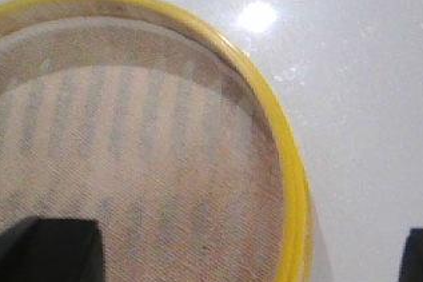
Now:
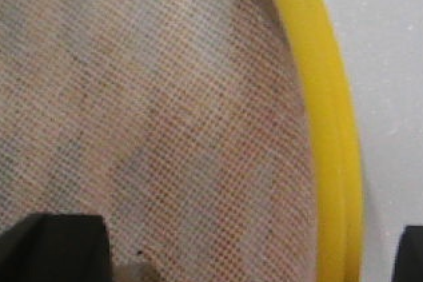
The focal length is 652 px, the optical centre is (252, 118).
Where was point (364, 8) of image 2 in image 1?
[318, 142]
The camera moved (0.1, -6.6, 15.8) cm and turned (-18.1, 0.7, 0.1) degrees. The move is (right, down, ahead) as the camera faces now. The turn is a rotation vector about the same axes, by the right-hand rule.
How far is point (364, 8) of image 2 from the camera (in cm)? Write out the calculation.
Match in image 1: (318, 142)
Lens distortion: small
Without the rotation = (318, 142) rotated by (18.1, -0.7, -0.1) degrees = (312, -69)
Disparity in y = -69 - 8 = -77 px
Pixels from centre = -69 - 118 = -187 px
Depth = (focal length * move down - pixels from centre * move ahead) / disparity = (652 * (-6.6) - (-187) * 15.8) / (-77) = (-4303.2 - (-2954.6)) / (-77) = -1348.6 / (-77) = 17.5 cm
